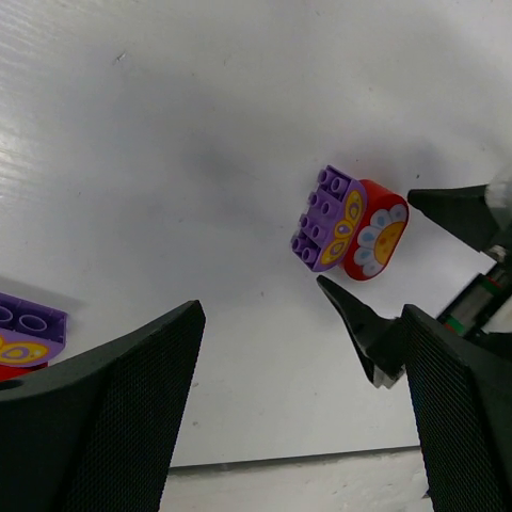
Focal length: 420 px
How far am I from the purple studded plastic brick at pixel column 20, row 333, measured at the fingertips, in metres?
approx. 0.15 metres

